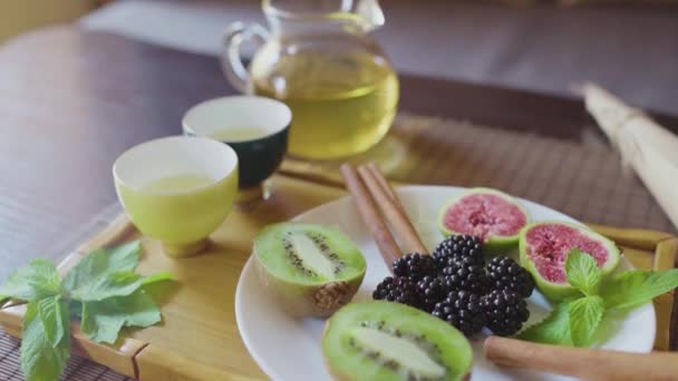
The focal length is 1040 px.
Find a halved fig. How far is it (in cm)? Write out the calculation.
Location: (555, 252)
Edge pixels: (521, 257), (618, 250)
Size in the image = sqrt((618 - 521)^2 + (257 - 250)^2) = 97 px
True size ≈ 5.0 cm
Depth = focal length * true size / size in the image = 1040 * 5.0 / 97 = 53.6 cm
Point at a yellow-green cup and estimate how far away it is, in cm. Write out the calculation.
Location: (177, 189)
Edge pixels: (115, 184), (235, 194)
Size in the image = sqrt((235 - 115)^2 + (194 - 184)^2) = 120 px
True size ≈ 6.4 cm
Depth = focal length * true size / size in the image = 1040 * 6.4 / 120 = 55.5 cm
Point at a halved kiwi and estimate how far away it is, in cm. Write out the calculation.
Location: (308, 267)
Edge pixels: (254, 244), (357, 287)
Size in the image = sqrt((357 - 254)^2 + (287 - 244)^2) = 112 px
True size ≈ 5.5 cm
Depth = focal length * true size / size in the image = 1040 * 5.5 / 112 = 51.1 cm
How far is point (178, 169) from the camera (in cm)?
57.8
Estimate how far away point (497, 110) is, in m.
0.73
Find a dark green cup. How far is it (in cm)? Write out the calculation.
Location: (244, 133)
Edge pixels: (199, 104), (282, 157)
Size in the image = sqrt((282 - 199)^2 + (157 - 104)^2) = 98 px
True size ≈ 5.9 cm
Depth = focal length * true size / size in the image = 1040 * 5.9 / 98 = 62.6 cm
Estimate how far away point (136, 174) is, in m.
0.57
